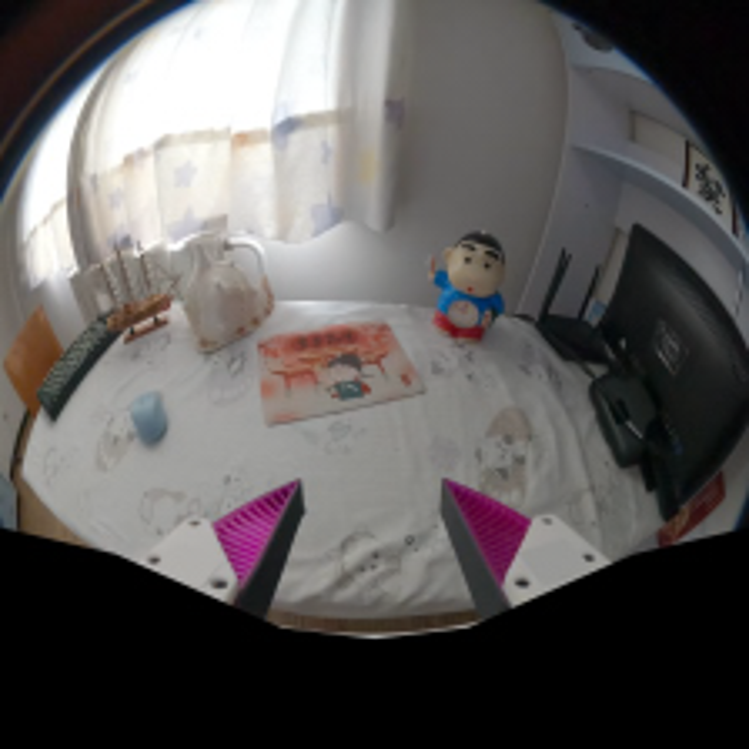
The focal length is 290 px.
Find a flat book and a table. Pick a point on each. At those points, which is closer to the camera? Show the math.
Flat book: pixel (336, 366), depth ≈ 50.2 cm
Table: pixel (536, 453), depth ≈ 41.1 cm
Compare the depths: 41.1 < 50.2
Answer: table
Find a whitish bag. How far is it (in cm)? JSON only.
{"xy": [225, 295], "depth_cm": 45.6}
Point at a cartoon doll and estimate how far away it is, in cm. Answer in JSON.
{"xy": [469, 289], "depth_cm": 48.5}
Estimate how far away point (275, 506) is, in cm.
11.6
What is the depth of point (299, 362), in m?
0.499
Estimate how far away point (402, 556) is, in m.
0.298
